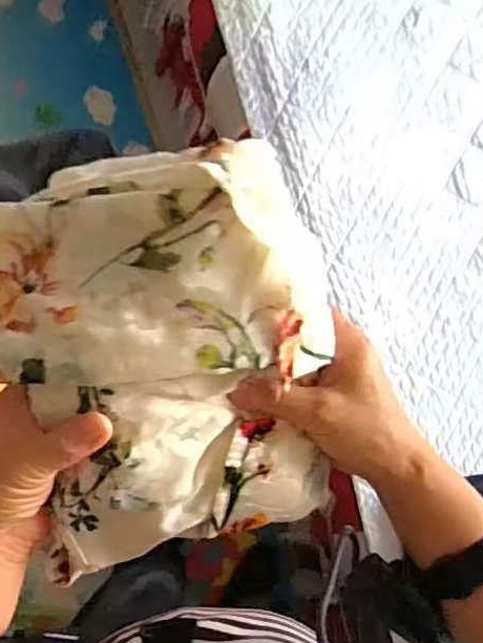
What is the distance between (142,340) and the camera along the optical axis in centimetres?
31.1

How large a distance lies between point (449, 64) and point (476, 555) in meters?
0.923

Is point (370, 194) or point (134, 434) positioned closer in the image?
point (134, 434)

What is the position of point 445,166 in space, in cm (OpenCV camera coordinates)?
(32.6, -23.5, 101.1)

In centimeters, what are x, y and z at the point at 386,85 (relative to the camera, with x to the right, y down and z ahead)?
(23.2, -35.6, 103.9)

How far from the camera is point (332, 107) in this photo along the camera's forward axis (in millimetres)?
1020

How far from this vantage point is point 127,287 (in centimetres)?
32.4

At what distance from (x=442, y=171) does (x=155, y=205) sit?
0.805 metres

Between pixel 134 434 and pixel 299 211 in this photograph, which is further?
pixel 299 211

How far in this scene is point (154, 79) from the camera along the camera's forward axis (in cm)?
147.3

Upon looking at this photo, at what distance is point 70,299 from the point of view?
1.058 ft

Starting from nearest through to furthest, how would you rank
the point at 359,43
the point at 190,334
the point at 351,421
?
1. the point at 190,334
2. the point at 351,421
3. the point at 359,43

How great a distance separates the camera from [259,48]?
104.5 cm

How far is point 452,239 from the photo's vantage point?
977 millimetres

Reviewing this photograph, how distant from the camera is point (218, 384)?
34.7cm

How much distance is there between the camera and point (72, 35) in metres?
1.552

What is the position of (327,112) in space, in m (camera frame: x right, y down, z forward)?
(0.136, -0.308, 1.018)

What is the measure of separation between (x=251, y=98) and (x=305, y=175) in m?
0.149

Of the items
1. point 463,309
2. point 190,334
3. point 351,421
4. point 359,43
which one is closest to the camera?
point 190,334

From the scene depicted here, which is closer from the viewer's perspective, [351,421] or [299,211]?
[351,421]

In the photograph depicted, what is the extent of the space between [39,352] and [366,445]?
18.8 cm

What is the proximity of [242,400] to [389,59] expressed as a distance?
850 mm

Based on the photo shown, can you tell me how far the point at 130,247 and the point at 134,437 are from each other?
10.0 centimetres
